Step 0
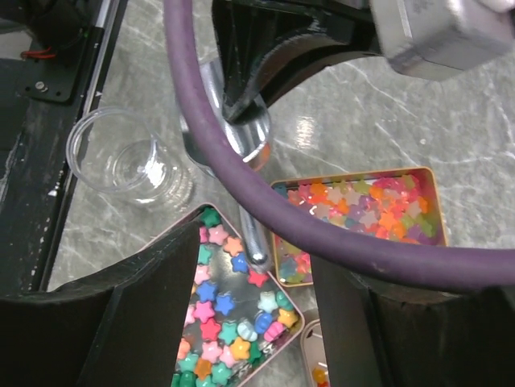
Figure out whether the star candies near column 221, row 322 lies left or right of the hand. left
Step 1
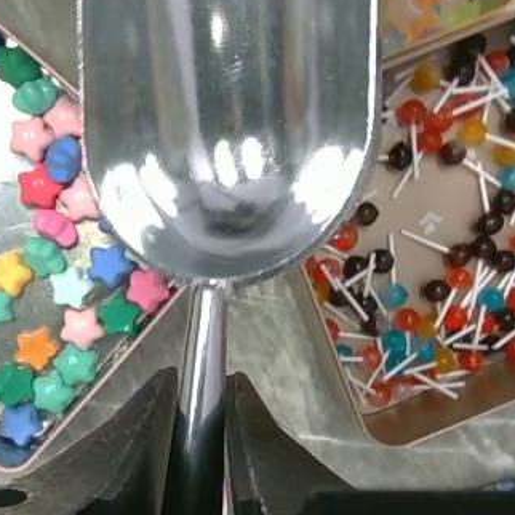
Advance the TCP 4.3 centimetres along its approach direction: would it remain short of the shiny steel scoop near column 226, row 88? no
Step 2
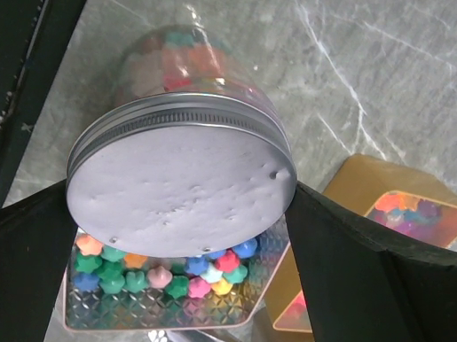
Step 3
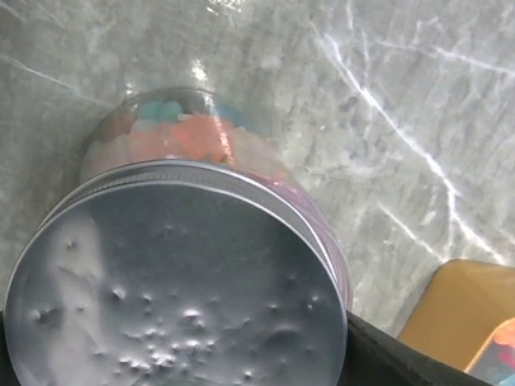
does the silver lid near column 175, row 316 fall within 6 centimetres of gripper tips yes
